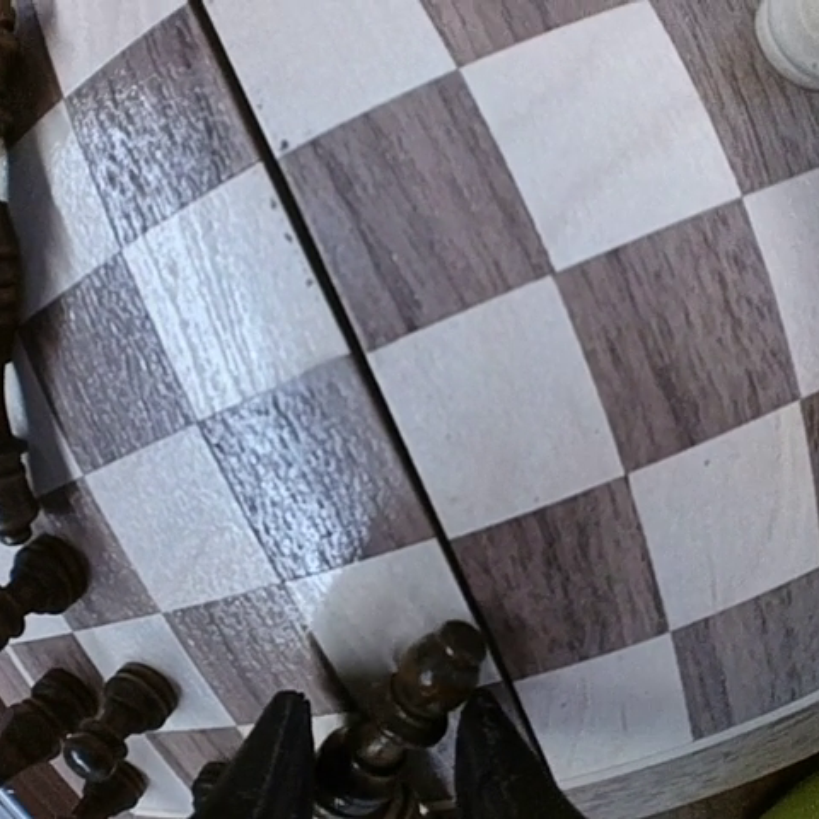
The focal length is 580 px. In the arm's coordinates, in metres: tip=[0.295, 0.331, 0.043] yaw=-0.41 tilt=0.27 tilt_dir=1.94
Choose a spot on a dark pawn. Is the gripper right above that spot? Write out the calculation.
Dark pawn: at (48, 580)
Where the gripper would land: (383, 715)
Gap right in the image ≈ -0.066 m
Gap up in the image ≈ 0.019 m
Image right, in the arm's axes = (cos(yaw), sin(yaw)) = (cos(-0.41), sin(-0.41)) = (0.917, -0.399)
Image up, in the arm's axes = (-sin(yaw), cos(yaw)) = (0.399, 0.917)
Move = gap right · image right + gap up · image up = -0.066 · (0.917, -0.399) + 0.019 · (0.399, 0.917) = (-0.053, 0.044) m
New position = tip + move = (0.295, 0.331) + (-0.053, 0.044) = (0.242, 0.375) m
Distance to move = √((-0.053)² + 0.044²) = 0.069 m
Lined up (within 0.02 m)? 0.069 ≥ 0.02, so no
